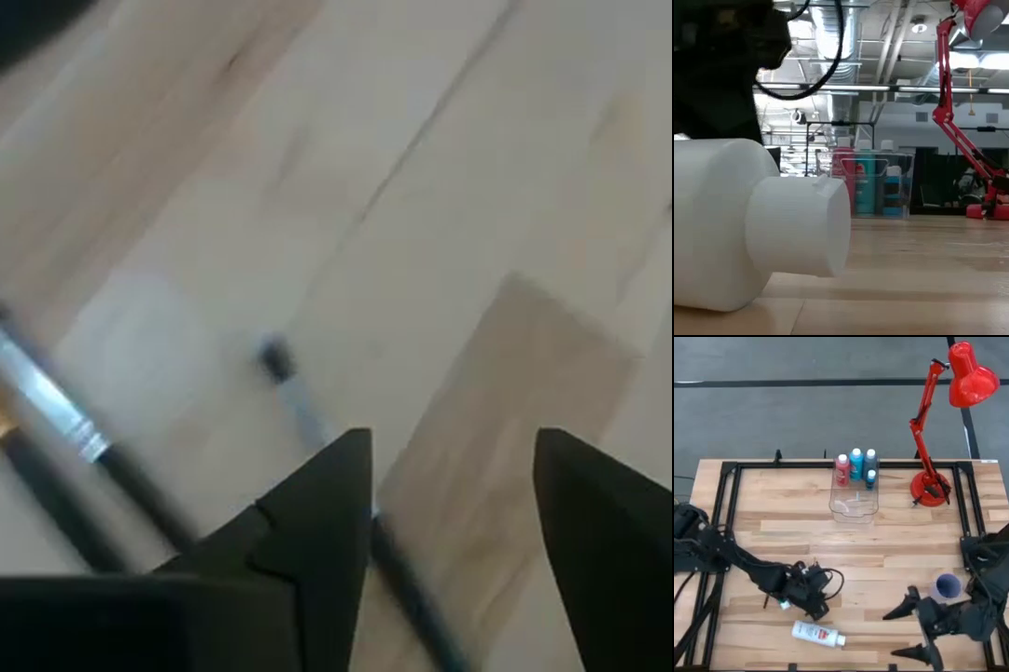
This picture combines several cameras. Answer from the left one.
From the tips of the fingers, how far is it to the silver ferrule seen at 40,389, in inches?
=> 4.2
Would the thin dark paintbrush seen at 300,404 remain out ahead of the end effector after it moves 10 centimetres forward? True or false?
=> false
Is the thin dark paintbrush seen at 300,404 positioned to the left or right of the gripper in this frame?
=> left
